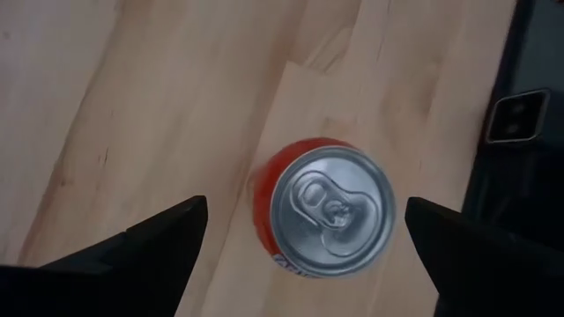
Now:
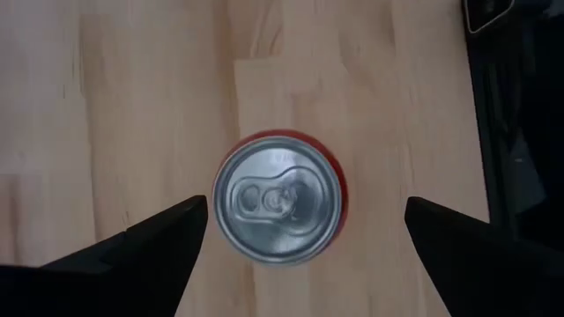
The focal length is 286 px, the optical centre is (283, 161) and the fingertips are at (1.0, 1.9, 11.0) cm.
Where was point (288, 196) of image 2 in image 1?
[346, 214]
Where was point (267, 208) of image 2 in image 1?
[323, 212]
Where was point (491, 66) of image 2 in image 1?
[485, 175]
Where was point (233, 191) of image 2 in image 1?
[303, 177]
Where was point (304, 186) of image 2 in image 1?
[363, 214]
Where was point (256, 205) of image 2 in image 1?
[315, 203]
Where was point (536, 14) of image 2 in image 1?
[543, 151]
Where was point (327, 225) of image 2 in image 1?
[358, 260]
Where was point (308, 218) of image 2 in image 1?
[346, 242]
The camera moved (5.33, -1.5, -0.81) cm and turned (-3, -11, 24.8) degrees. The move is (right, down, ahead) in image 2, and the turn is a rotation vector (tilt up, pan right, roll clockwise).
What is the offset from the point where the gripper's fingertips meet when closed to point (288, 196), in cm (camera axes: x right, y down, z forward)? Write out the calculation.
Match in image 1: (346, 214)
Lens distortion: small
Without the rotation = (346, 214) rotated by (3, 11, -24.8) degrees = (419, 157)
Parallax in x = 419 − 288 = 131 px
Pixels from centre = 419 − 283 = 136 px
Depth = (focal length × move right − pixels from centre × move ahead) / parallax = (286 × 5.33 − 136 × (-0.81)) / 131 = (1524.38 − (-110.16)) / 131 = 1634.54 / 131 = 12.5 cm
Right of the camera = (x − centre x) × depth / focal length = (288 − 283) × 12.5 / 286 = 0.2 cm
Down from the camera = (y − centre y) × depth / focal length = (196 − 161) × 12.5 / 286 = 1.5 cm
From the fingertips = (right, down, depth) − fingertips = (0.2, 1.5, 12.5) − (1.0, 1.9, 11.0) = (-0.8, -0.4, 1.5) cm
Would the fingertips close on that exact spot? maybe
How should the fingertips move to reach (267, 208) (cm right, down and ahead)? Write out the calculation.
Match in image 1: (323, 212)
Lens distortion: small
Without the rotation = (323, 212) rotated by (3, 11, -24.8) degrees = (395, 165)
Parallax in x = 395 − 267 = 128 px
Pixels from centre = 395 − 283 = 112 px
Depth = (focal length × move right − pixels from centre × move ahead) / parallax = (286 × 5.33 − 112 × (-0.81)) / 128 = (1524.38 − (-90.72)) / 128 = 1615.1 / 128 = 12.6 cm
Right of the camera = (x − centre x) × depth / focal length = (267 − 283) × 12.6 / 286 = -0.7 cm
Down from the camera = (y − centre y) × depth / focal length = (208 − 161) × 12.6 / 286 = 2.1 cm
From the fingertips = (right, down, depth) − fingertips = (-0.7, 2.1, 12.6) − (1.0, 1.9, 11.0) = (-1.7, 0.2, 1.6) cm
Would the fingertips close on that exact spot? maybe
